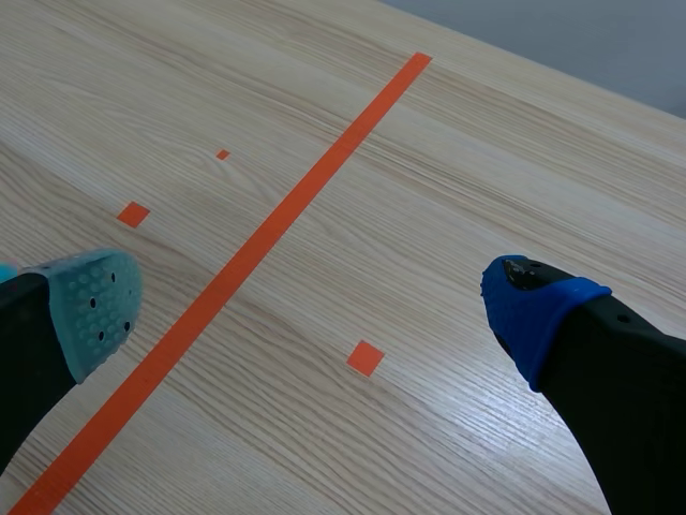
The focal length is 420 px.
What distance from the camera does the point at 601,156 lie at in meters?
0.407

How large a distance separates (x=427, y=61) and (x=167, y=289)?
0.356 meters

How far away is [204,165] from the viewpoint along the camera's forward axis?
1.195ft

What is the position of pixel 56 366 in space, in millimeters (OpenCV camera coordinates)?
(-60, 23, 85)

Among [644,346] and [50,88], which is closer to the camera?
[644,346]

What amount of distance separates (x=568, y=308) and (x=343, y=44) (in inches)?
17.79

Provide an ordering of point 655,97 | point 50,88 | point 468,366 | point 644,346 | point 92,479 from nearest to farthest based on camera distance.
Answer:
point 644,346, point 92,479, point 468,366, point 50,88, point 655,97

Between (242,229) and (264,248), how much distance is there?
0.025 meters

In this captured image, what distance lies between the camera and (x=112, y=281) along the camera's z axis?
0.323 ft

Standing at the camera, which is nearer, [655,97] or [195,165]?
[195,165]

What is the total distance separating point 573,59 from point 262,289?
110.7 cm

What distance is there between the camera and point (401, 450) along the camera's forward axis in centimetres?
26.4

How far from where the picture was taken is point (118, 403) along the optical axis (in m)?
0.265

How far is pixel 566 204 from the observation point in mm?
373

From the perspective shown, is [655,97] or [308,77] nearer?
[308,77]

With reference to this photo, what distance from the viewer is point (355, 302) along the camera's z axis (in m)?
0.312

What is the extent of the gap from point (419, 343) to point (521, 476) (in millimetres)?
104

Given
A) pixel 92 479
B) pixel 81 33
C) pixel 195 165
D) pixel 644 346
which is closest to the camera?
pixel 644 346

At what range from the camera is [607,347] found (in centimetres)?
7.4

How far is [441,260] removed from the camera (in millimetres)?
336

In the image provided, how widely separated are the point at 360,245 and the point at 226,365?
0.135m

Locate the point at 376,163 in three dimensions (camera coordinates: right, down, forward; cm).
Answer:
(2.4, -8.3, 38.0)

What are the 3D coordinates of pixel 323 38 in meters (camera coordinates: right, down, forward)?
(-0.029, -0.241, 0.463)
